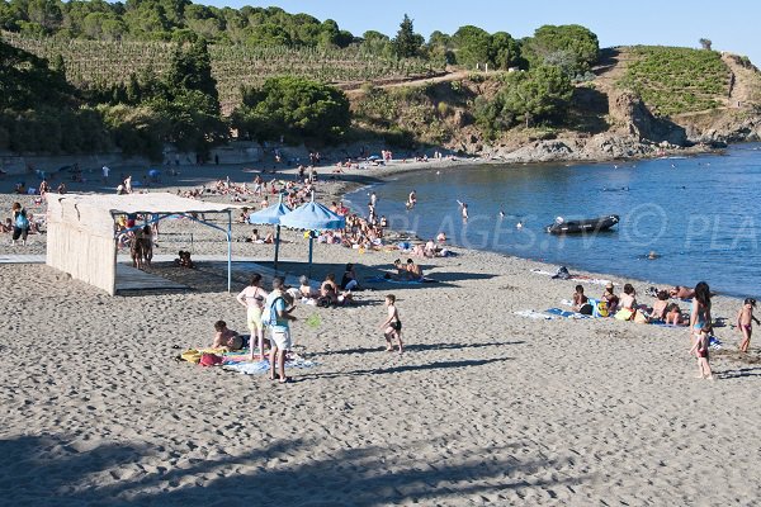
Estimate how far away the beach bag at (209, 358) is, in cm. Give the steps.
Edges: (199, 359), (222, 360)
Physical size ~ 28.6 cm
Size in pixels = sqrt((222 - 199)**2 + (360 - 359)**2) = 23 px
Focal length ~ 900 px
Distance from the camera = focal length * physical size / size in pixels = 900 * 28.6 / 23 = 1119.1 cm
